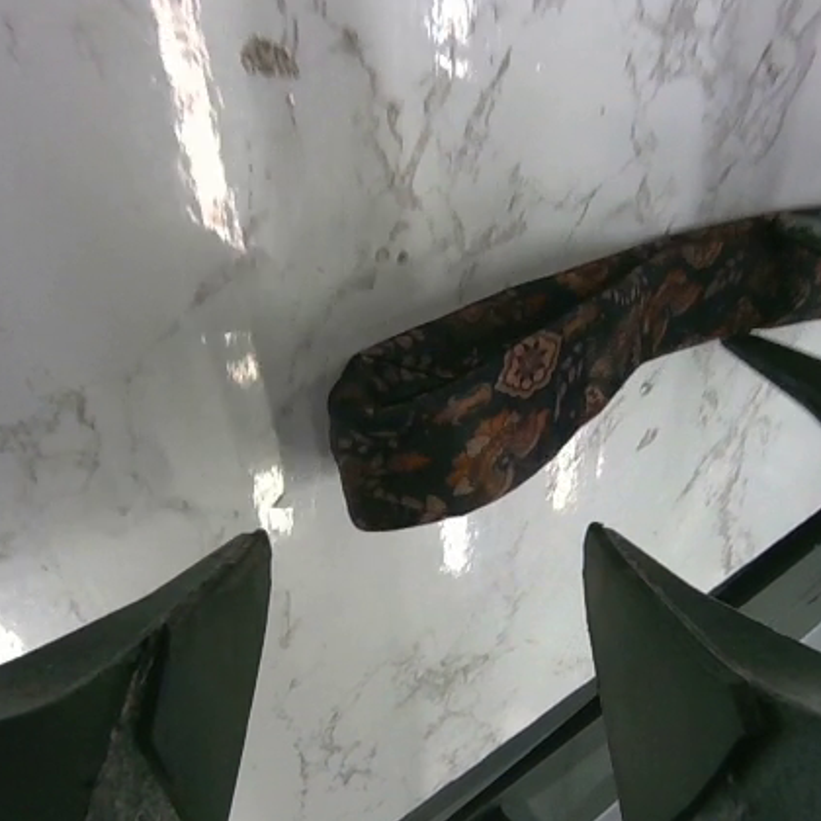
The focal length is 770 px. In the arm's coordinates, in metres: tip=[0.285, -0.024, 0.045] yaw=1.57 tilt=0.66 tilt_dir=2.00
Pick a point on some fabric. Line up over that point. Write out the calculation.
Fabric: at (452, 411)
Where the gripper would land: (366, 490)
Error right in the picture ~ 0.022 m
Error up in the picture ~ 0.012 m
Picture right, in the arm's axes = (cos(yaw), sin(yaw)) = (cos(1.57), sin(1.57)) = (0.001, 1.000)
Picture up, in the arm's axes = (-sin(yaw), cos(yaw)) = (-1.000, 0.001)
Move = error right * picture right + error up * picture up = 0.022 * (0.001, 1.000) + 0.012 * (-1.000, 0.001) = (-0.012, 0.022) m
New position = tip + move = (0.285, -0.024) + (-0.012, 0.022) = (0.273, -0.002) m
Distance to move = sqrt((-0.012)**2 + 0.022**2) = 0.025 m
Already lined up (within 0.02 m)? 0.025 >= 0.02, so no
